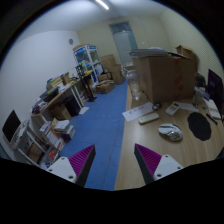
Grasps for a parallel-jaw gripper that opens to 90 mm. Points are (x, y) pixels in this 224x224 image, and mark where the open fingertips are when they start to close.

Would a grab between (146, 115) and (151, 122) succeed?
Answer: Yes

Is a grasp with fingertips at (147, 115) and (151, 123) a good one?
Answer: Yes

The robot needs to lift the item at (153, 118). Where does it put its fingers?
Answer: [[146, 114], [151, 123]]

